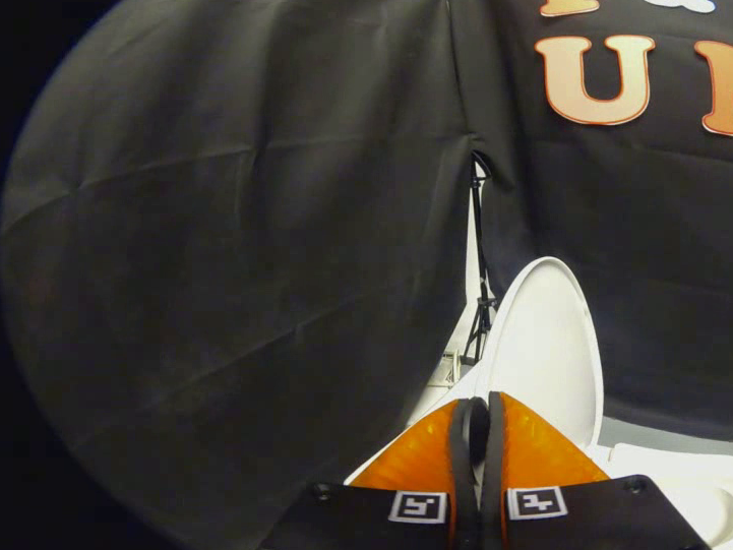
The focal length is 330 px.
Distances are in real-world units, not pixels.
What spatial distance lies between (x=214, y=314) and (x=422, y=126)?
74.9cm

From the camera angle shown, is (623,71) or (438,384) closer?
(623,71)

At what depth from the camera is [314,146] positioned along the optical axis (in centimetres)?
64.5

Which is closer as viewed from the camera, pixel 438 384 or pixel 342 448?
pixel 342 448

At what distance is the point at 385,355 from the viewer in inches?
37.39

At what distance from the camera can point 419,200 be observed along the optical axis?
89.3 cm

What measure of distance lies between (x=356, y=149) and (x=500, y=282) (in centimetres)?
81.2

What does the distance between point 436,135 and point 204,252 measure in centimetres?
72.2

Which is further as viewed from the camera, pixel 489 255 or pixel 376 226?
pixel 489 255

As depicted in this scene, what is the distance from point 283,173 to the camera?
24.40 inches

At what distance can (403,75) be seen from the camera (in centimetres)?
71.7

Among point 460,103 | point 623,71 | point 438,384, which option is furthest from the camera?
point 438,384

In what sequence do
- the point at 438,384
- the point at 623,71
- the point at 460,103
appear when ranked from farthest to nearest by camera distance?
the point at 438,384 → the point at 460,103 → the point at 623,71

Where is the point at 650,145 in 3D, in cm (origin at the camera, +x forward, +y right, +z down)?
(54.1, 69.8, -39.5)

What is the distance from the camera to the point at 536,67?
691 millimetres

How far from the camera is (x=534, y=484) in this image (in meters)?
0.066

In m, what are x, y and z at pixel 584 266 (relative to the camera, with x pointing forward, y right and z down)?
(0.856, 0.667, -0.024)

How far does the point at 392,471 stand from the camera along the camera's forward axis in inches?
3.43

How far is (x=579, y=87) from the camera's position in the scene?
61.7cm

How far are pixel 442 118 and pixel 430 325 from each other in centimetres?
76.2

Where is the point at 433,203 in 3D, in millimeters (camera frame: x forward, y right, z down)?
(937, 192, -242)

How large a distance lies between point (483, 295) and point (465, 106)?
847 millimetres

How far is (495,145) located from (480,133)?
70 mm
